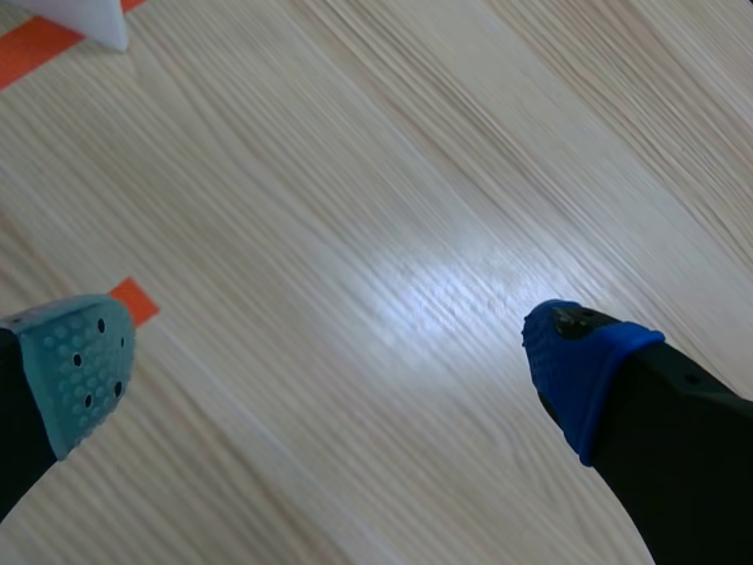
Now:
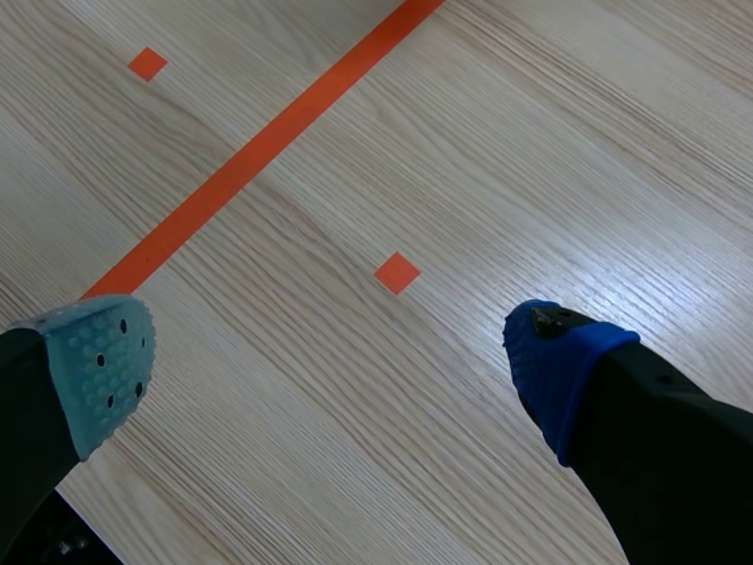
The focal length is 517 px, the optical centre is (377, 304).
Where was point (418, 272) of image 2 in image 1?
[157, 309]
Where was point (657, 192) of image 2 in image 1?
[494, 233]
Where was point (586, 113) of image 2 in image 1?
[424, 118]
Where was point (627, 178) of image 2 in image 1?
[460, 210]
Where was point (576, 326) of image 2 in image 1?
on the gripper
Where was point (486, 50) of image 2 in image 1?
[308, 11]
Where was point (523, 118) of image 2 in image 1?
[341, 112]
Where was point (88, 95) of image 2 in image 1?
out of view
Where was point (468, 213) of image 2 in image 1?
[243, 233]
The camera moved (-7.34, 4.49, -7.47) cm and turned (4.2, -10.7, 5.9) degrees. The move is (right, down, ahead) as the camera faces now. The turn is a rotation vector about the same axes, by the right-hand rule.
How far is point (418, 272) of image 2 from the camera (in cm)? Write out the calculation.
Same point in image 1: (157, 309)
Lens distortion: small
Corrected for the turn = (157, 309) rotated by (-4.2, 10.7, -5.9) degrees = (266, 362)
Disparity in x = 266 - 418 = -152 px
Pixels from centre = 266 - 377 = -111 px
Depth = (focal length × move right - pixels from centre × move ahead) / disparity = (517 × (-7.34) - (-111) × (-7.47)) / (-152) = (-3794.78 - 829.17) / (-152) = -4623.95 / (-152) = 30.4 cm
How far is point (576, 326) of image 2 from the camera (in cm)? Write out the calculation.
Same point in image 1: it moves with the camera, so can't triangulate
Estimated depth ≈ 9.9 cm
